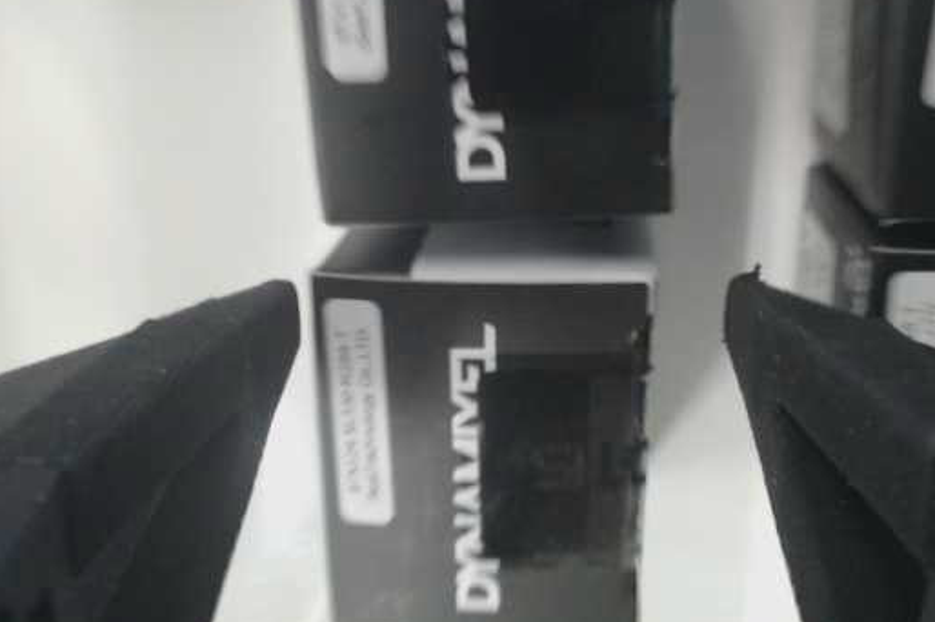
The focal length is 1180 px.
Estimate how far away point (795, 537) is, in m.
0.130
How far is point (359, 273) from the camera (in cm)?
15.8
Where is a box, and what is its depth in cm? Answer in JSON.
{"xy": [482, 357], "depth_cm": 16.0}
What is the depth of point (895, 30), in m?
0.141
